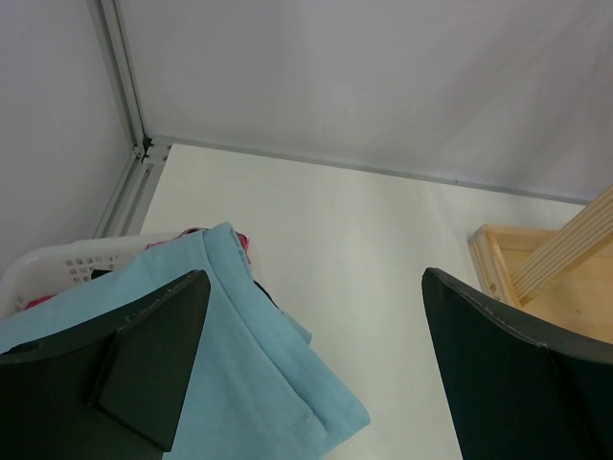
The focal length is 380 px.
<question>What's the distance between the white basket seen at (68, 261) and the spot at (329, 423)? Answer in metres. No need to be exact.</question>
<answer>about 0.33 metres</answer>
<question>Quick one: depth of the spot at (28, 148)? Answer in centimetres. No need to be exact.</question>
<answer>about 40 centimetres</answer>
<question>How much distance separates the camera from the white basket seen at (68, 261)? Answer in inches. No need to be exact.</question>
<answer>about 16 inches</answer>
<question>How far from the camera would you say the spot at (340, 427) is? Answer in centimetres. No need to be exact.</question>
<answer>about 29 centimetres</answer>
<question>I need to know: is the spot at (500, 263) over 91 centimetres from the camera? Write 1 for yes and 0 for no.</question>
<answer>0</answer>
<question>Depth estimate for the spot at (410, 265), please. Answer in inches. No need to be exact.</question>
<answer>about 24 inches</answer>
